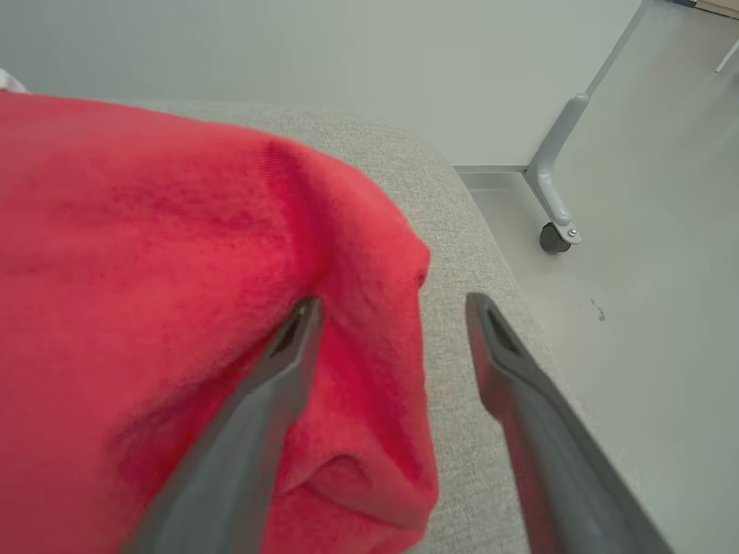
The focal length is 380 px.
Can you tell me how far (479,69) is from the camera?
1.946 feet

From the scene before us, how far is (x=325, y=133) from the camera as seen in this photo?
277mm

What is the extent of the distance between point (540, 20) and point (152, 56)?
537 mm

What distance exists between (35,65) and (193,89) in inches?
6.84

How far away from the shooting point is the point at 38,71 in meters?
0.44

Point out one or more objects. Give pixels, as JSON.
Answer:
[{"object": "red garment", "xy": [79, 269]}, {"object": "floor", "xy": [694, 345]}, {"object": "table", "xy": [456, 231]}]

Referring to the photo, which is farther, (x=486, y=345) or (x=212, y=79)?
(x=212, y=79)

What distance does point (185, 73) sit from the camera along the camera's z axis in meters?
0.49

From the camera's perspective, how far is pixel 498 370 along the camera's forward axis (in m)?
0.09

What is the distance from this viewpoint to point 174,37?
45.1 cm

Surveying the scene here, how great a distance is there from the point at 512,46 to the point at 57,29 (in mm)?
596

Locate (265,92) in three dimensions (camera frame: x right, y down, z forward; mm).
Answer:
(-144, -258, 534)

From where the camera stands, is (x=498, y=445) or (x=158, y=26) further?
(x=158, y=26)

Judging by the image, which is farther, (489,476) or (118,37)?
(118,37)

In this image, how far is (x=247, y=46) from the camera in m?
0.48

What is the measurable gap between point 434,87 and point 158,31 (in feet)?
1.26

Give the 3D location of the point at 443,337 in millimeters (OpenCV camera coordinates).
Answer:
(37, 31, 190)

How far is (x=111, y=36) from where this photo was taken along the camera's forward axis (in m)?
0.43
